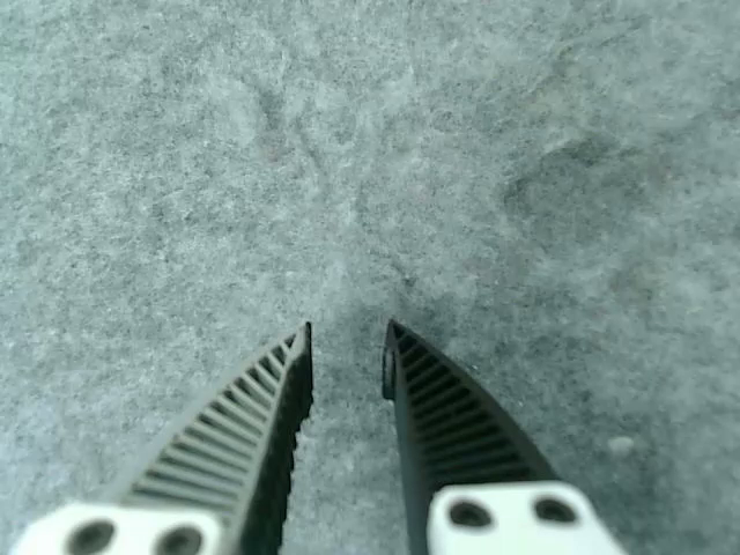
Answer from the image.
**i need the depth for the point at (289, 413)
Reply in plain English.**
10.2 cm from the camera.

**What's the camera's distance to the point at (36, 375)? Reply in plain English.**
Estimated at 14.8 cm.

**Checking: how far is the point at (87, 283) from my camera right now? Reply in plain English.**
The depth is 15.2 cm.

